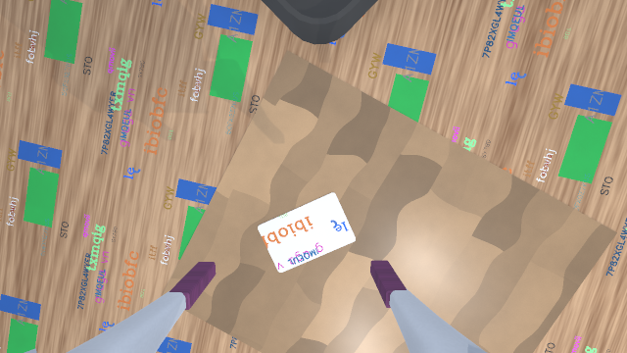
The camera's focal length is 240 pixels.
1. How far does the card at column 307, row 232 lie from the point of view of this shot (centimeters)? Digits only.
23.8
2. Between the surface at column 463, row 152 and the surface at column 62, row 322, which is further from where the shot was taken?
surface at column 62, row 322
3. Estimate how far the surface at column 426, row 103 lies from the card at column 307, row 232 in the physical scene. Measure in centimeters. Digits only.
17.0
4. the surface at column 555, row 312 further than 14 centimetres from cam
(Y/N)
Y
5. Say whether the surface at column 495, row 221 is located less than 40 centimetres from the camera that shot this. (Y/N)
Y
6. Depth reading at the surface at column 242, row 202 (centimeters)? Digits only.
24.0
7. How much distance separates the camera from the surface at column 426, row 103 (centimeters)? Digits only.
22.5
8. I'd like the distance from the camera to the surface at column 239, row 112. Measure in centimeters. Digits only.
23.4
